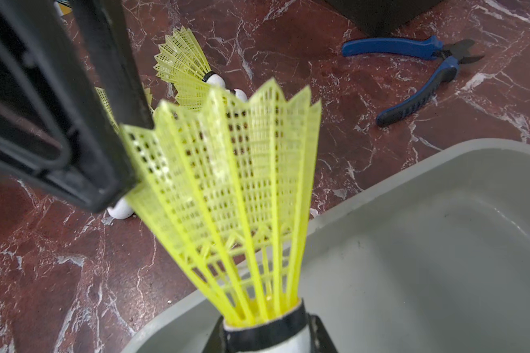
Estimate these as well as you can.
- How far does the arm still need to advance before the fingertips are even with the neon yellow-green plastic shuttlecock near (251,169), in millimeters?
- 6 mm
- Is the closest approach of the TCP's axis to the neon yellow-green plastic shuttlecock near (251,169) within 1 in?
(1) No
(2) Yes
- 1
